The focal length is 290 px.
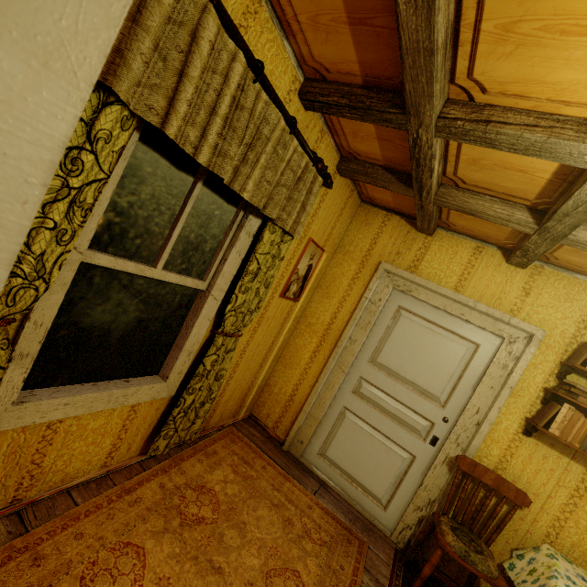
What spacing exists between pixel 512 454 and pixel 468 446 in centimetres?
33

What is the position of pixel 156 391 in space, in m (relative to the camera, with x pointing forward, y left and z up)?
(2.01, 0.94, -0.67)

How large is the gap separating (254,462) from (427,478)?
5.34 feet

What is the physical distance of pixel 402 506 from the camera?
2818 millimetres

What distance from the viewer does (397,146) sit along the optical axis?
2.05 metres

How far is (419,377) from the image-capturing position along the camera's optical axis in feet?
9.60

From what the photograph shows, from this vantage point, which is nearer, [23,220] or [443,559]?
[23,220]

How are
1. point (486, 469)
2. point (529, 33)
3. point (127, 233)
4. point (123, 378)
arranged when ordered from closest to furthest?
point (529, 33) < point (127, 233) < point (123, 378) < point (486, 469)

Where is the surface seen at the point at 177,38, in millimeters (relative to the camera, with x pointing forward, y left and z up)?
(1039, 411, 904)

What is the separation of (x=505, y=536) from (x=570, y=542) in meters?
0.43

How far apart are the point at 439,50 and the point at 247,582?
289cm

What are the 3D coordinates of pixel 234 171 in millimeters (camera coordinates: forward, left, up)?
(1529, 308, 638)

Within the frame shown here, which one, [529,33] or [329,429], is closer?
[529,33]

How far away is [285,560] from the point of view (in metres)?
2.03

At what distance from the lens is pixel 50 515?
1.62 m

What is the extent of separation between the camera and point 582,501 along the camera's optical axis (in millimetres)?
2281

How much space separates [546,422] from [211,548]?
259cm

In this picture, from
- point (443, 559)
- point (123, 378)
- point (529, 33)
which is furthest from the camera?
point (443, 559)

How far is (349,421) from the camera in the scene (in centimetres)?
313

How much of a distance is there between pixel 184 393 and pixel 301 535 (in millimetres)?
1448

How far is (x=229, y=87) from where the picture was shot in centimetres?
127

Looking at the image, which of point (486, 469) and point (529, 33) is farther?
point (486, 469)

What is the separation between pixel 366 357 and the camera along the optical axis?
10.4 ft
